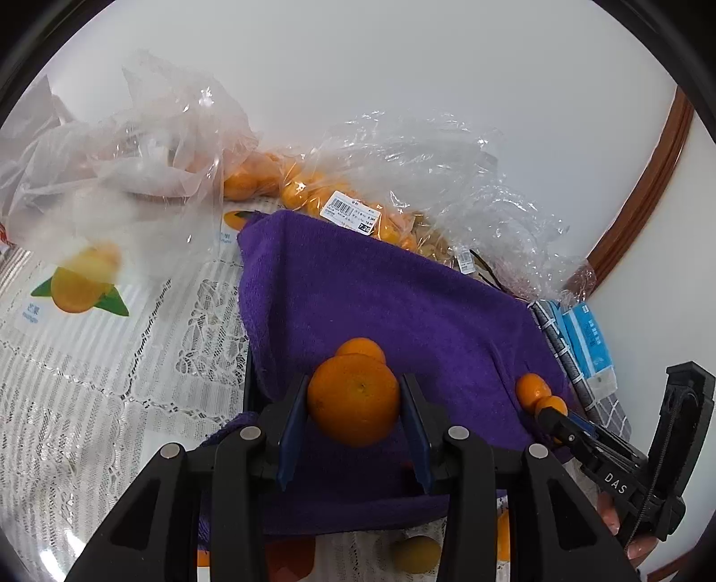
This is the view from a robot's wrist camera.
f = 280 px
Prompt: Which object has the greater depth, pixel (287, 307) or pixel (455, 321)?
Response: Pixel (455, 321)

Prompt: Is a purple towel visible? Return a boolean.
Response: True

